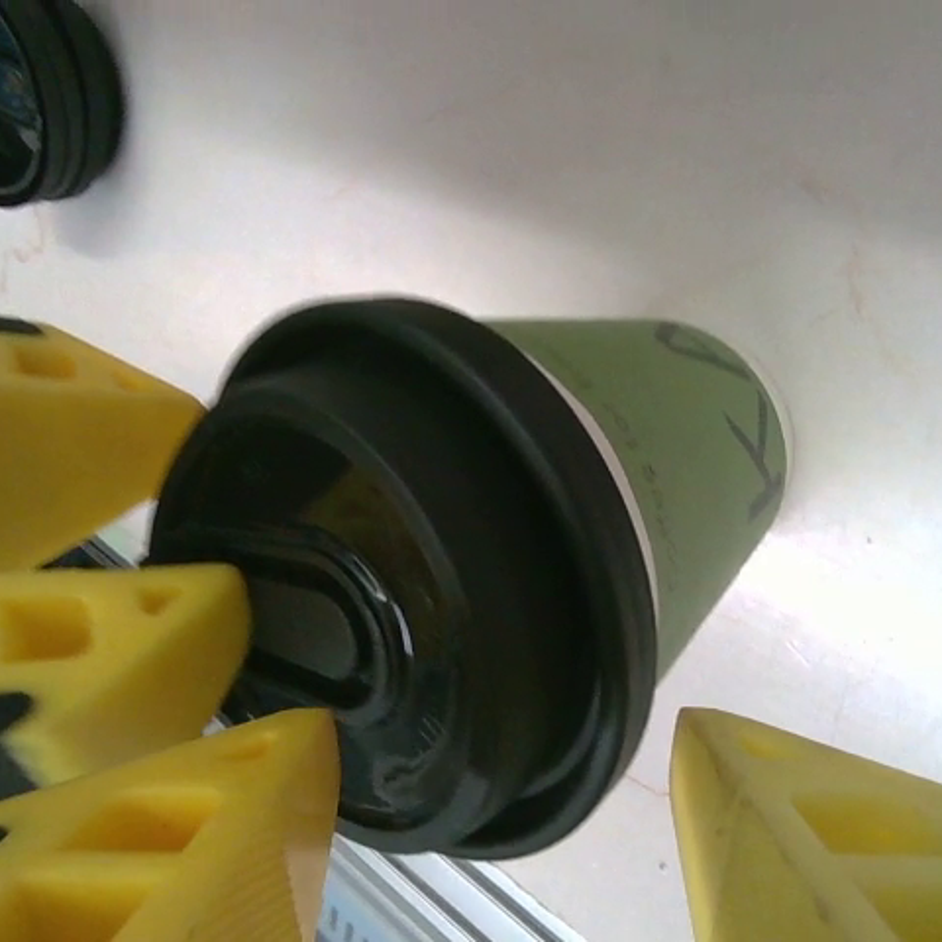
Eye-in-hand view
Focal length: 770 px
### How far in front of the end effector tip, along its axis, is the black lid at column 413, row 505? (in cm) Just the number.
1.0

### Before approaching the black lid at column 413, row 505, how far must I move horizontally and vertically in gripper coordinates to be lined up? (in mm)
11 to the left / 28 up

